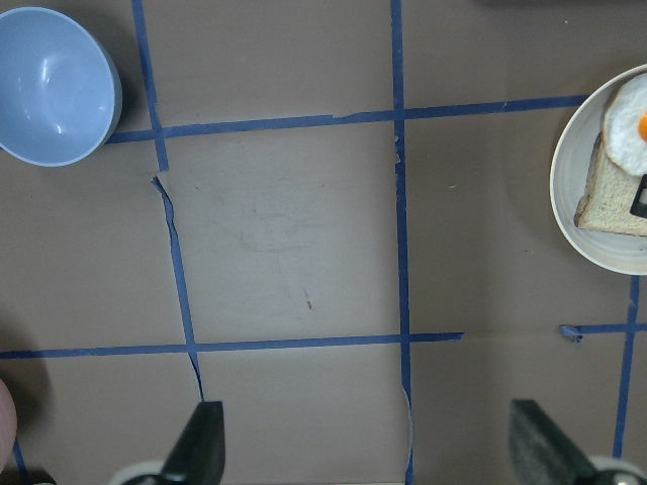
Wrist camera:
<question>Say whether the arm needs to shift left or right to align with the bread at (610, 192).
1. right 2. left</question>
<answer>1. right</answer>
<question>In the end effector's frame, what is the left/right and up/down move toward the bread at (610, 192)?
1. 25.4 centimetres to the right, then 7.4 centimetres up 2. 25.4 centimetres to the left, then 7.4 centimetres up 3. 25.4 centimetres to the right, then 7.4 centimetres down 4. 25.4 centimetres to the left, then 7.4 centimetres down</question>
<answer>1. 25.4 centimetres to the right, then 7.4 centimetres up</answer>
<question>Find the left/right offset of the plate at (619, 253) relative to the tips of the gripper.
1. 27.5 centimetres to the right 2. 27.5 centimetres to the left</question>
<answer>1. 27.5 centimetres to the right</answer>
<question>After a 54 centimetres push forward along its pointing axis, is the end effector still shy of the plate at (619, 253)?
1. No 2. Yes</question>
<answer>1. No</answer>
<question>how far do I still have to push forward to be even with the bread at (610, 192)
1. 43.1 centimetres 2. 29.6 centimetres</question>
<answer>2. 29.6 centimetres</answer>
